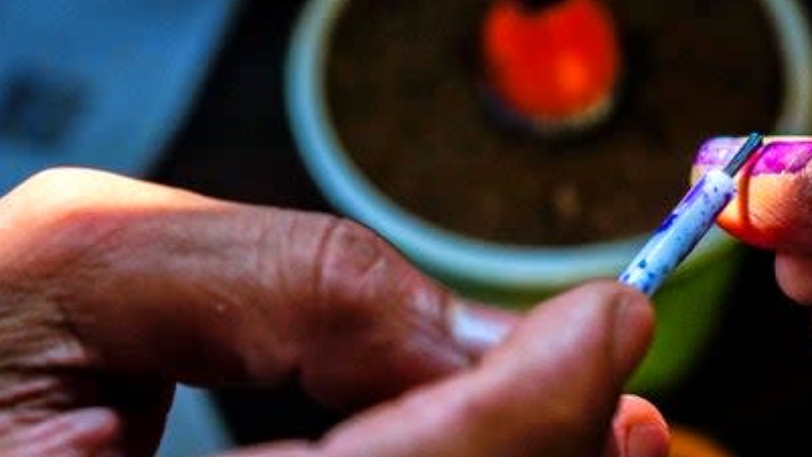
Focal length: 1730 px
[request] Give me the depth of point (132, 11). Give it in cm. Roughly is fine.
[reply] 32cm
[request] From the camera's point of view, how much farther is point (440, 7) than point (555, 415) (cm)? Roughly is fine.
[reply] 13cm
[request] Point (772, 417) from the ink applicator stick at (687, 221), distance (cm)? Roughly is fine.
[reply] 9cm
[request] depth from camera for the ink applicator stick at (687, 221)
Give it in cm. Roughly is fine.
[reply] 19cm
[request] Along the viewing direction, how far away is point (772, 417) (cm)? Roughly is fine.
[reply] 28cm
